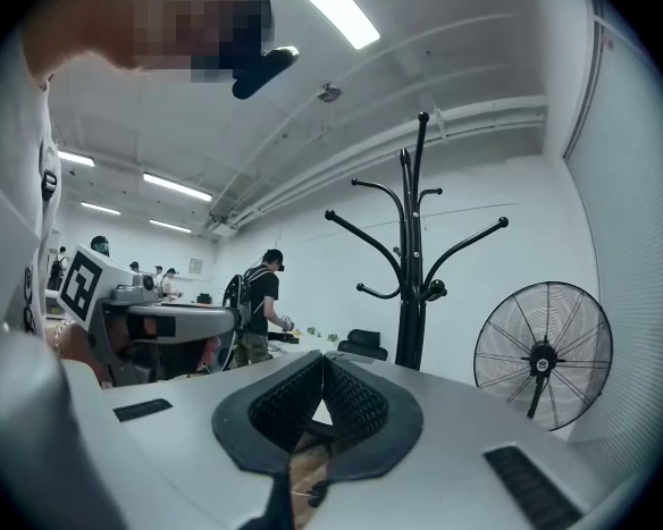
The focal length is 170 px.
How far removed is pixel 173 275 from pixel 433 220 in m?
5.14

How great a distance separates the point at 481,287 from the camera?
112.7 centimetres

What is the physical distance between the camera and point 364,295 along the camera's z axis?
1.82 m

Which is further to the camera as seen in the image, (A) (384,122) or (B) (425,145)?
(A) (384,122)

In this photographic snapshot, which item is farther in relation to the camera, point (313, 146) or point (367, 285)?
point (313, 146)

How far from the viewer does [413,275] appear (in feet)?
1.08

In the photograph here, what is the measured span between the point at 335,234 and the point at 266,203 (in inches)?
55.02

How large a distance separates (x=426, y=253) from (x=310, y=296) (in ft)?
5.06

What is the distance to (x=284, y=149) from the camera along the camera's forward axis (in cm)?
248.0

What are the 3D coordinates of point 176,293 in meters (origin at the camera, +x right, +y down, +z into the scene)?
(-3.708, 0.677, 3.185)

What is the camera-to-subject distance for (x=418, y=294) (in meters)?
0.32

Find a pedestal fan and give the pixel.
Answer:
(543,354)

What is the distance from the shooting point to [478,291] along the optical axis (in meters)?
1.14

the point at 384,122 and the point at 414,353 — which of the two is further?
the point at 384,122

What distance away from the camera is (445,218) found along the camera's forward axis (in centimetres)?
142.6

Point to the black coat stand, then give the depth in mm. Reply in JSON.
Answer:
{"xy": [418, 252], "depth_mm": 337}

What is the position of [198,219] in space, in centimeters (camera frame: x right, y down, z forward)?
(-416.3, -144.6, 441.1)

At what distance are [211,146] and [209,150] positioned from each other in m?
0.11

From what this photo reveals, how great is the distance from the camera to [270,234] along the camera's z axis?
11.093 ft
